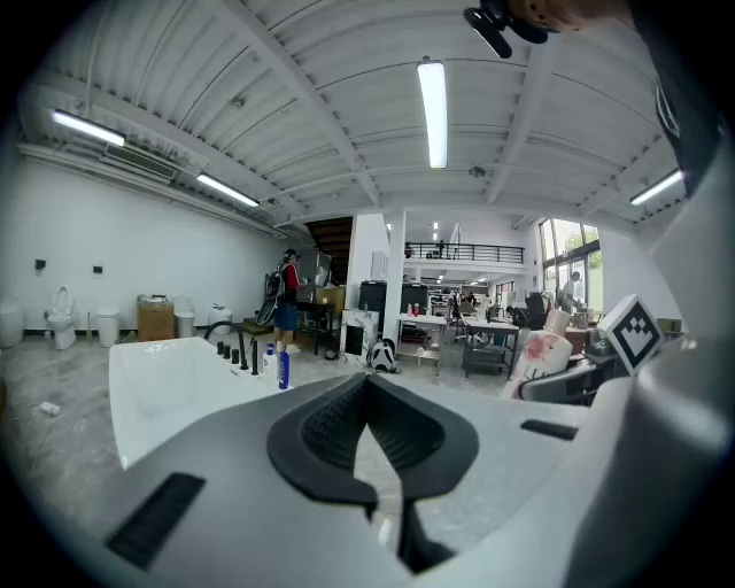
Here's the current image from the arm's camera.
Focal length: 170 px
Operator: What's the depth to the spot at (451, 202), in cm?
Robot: Around 261.3 centimeters.
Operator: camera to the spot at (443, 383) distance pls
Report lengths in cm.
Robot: The spot at (443, 383) sits about 205.9 centimeters away.
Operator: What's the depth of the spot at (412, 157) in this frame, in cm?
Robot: I'd say 196.7 centimeters.
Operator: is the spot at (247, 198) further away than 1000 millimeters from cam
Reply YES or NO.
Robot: YES
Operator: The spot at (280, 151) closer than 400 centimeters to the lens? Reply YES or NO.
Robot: YES
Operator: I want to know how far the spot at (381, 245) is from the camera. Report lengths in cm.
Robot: Estimated at 519.8 centimeters.
